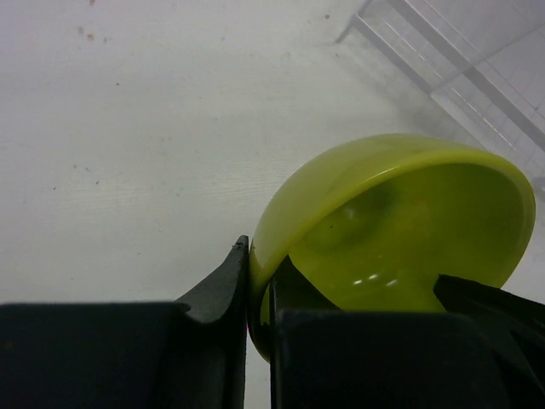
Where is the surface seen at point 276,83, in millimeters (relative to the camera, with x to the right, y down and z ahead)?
(-2, -138, 371)

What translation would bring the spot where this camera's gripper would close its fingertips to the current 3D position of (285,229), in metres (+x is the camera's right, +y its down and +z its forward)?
(0.010, -0.018, -0.051)

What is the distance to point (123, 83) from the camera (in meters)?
0.335

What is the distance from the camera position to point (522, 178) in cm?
10.6

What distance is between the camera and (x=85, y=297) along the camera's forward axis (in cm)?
31.5

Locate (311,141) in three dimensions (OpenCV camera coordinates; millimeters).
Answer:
(38, -75, 376)

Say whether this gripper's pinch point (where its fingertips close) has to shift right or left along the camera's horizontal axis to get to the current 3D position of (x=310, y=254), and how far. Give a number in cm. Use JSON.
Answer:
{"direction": "right", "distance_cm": 2.4}

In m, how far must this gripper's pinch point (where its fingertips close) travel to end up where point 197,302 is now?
0.068

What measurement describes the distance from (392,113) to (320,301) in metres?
0.370

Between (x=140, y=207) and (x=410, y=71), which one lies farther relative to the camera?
(x=410, y=71)

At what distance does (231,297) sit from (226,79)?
1.050 feet

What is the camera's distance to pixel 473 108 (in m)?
0.425

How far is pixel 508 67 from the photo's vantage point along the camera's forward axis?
0.444 metres

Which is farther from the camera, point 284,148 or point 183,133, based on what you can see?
point 284,148

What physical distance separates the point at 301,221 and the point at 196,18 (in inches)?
13.73

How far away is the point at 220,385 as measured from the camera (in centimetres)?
7.1

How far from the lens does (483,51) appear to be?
436 millimetres

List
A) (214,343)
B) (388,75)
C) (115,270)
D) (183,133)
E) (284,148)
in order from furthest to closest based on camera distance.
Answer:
(388,75) > (284,148) > (183,133) > (115,270) > (214,343)

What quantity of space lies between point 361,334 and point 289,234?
0.062m

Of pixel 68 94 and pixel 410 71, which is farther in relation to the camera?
pixel 410 71

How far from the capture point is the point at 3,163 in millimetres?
307

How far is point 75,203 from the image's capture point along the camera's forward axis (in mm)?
318

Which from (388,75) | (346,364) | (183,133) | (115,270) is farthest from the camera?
(388,75)

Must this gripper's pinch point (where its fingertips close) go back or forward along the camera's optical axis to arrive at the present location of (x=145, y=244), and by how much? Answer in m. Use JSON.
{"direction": "forward", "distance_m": 0.182}

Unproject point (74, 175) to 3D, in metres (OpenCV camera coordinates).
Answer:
(-0.198, -0.030, 0.319)

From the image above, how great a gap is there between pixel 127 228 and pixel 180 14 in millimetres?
234

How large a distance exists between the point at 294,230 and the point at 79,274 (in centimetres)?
30.1
